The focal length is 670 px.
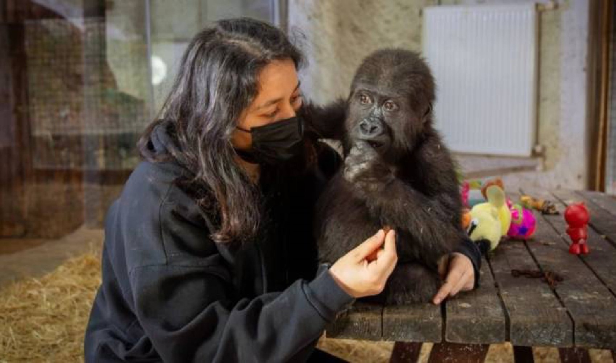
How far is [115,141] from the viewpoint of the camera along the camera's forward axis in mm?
4262

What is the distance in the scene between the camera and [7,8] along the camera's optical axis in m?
3.87

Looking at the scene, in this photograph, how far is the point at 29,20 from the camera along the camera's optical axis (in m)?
3.94

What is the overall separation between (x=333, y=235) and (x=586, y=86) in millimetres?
3566

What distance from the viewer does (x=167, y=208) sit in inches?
50.5

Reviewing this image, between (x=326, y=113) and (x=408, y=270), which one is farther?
(x=326, y=113)

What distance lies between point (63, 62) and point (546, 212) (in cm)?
298

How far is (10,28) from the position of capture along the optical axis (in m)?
3.89

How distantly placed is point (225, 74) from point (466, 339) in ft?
2.33

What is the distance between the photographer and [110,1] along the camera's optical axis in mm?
4082

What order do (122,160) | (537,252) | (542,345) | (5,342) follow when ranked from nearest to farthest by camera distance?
(542,345), (537,252), (5,342), (122,160)

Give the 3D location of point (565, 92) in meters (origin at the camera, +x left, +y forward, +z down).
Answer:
(-1.77, 4.59, -0.61)

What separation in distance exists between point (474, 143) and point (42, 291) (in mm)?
3105

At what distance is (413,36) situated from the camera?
4.84 m

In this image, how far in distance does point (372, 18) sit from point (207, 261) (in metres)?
3.76

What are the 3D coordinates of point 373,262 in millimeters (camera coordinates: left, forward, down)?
(-119, 1225, 148)

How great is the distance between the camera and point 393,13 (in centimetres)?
479

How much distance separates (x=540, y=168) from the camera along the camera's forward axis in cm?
473

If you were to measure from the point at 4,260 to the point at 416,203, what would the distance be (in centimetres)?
293

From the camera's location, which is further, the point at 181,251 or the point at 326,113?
the point at 326,113

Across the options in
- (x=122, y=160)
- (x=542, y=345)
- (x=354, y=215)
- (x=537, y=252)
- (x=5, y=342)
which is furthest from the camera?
(x=122, y=160)

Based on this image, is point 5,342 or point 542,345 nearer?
point 542,345

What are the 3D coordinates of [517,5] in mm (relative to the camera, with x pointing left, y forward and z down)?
(-1425, 4547, -1193)
